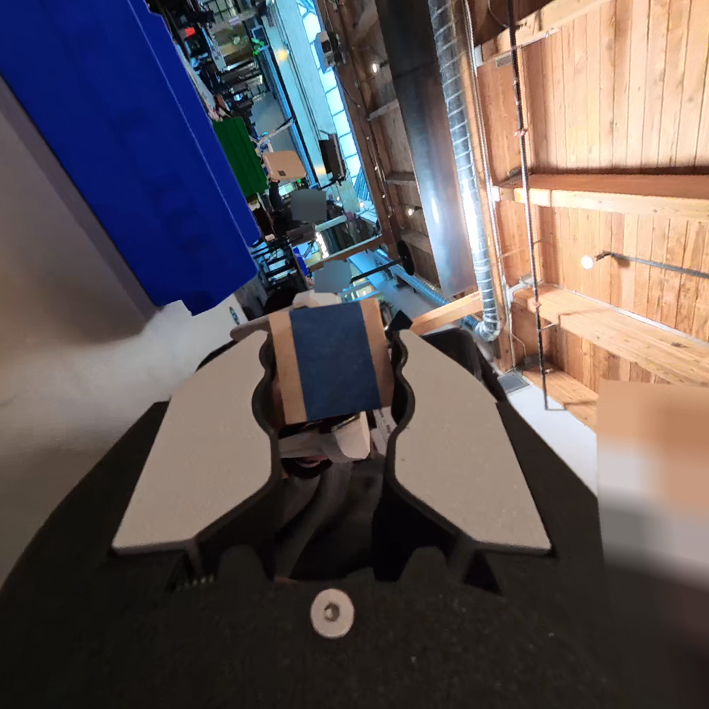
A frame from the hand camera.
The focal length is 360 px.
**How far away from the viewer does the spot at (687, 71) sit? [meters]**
2.347 meters.

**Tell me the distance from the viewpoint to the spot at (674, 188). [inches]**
97.5 inches.

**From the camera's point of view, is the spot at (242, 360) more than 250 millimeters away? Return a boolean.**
False

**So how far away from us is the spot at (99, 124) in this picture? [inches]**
10.1 inches.

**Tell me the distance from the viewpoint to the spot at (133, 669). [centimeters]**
4.2 centimeters.

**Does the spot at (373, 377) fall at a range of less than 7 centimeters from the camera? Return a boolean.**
False

